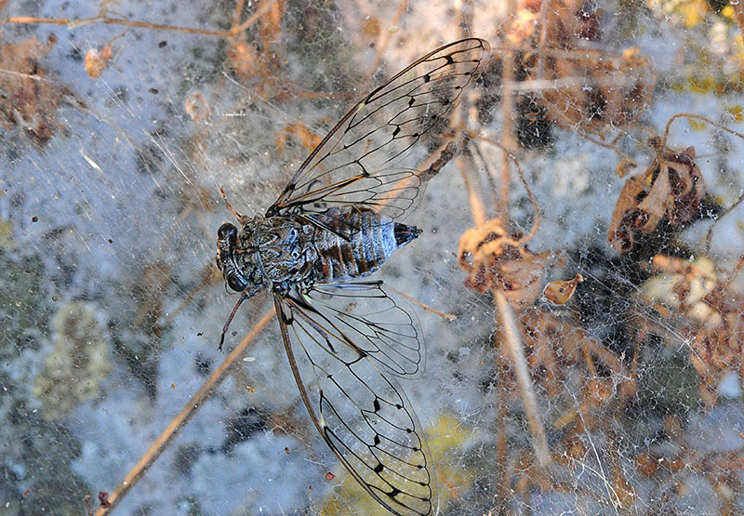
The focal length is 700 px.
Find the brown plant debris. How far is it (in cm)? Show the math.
Pixel: (657, 197)
Endpoints: (610, 241), (695, 163)
Apparent size = √((695 - 610)² + (241 - 163)²) = 115 px
True size ≈ 1.5 cm
Depth = focal length · true size / apparent size = 700 · 1.5 / 115 = 9.1 cm
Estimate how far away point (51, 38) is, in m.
0.095
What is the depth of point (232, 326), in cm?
9.4
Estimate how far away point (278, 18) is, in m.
0.094
